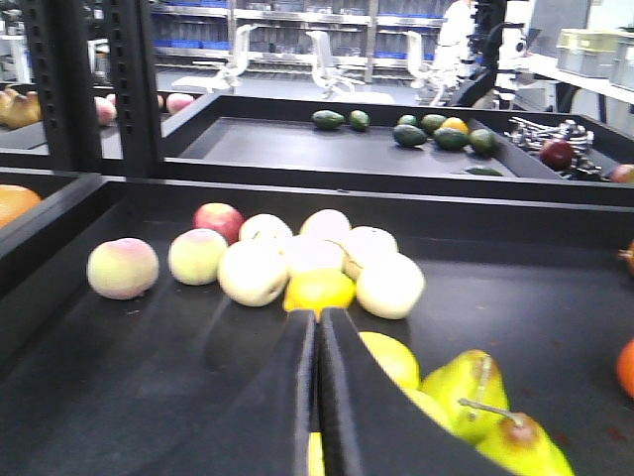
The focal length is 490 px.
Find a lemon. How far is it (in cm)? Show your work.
Position in the image: (320, 288)
Opposite edges: (288, 284), (351, 301)
Apparent size = sqrt((351 - 288)^2 + (301 - 284)^2) = 65 px
Real size ≈ 7.9 cm
Distance from the camera = focal length * real size / apparent size = 490 * 7.9 / 65 = 59.6 cm
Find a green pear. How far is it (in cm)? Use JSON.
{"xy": [472, 376], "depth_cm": 41.0}
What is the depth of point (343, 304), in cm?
58.6
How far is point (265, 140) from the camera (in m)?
1.33
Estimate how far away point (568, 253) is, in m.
0.81
